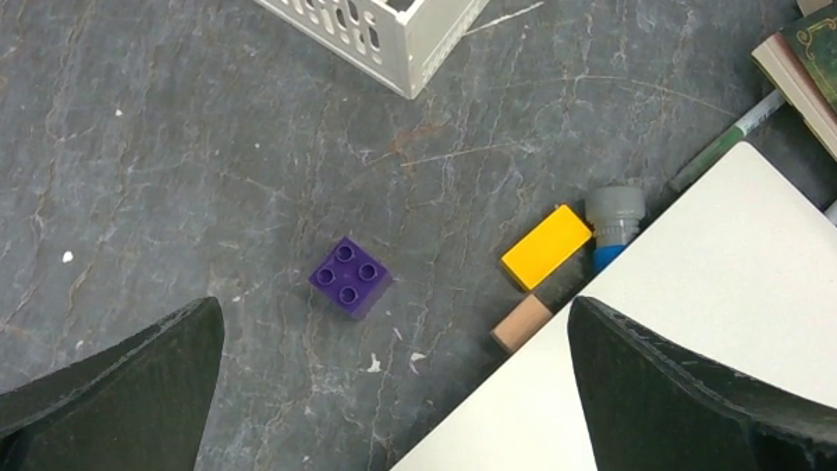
[request] Would sliding the yellow brick located at (554, 240) a little rightward in the image bring it nearer to the small purple brick located at (354, 279)?
A. yes
B. no
[reply] B.
[request] If you traced a finger across the picture starting from its left side, would it hit the small purple brick located at (354, 279) after the yellow brick located at (554, 240)?
A. yes
B. no
[reply] B.
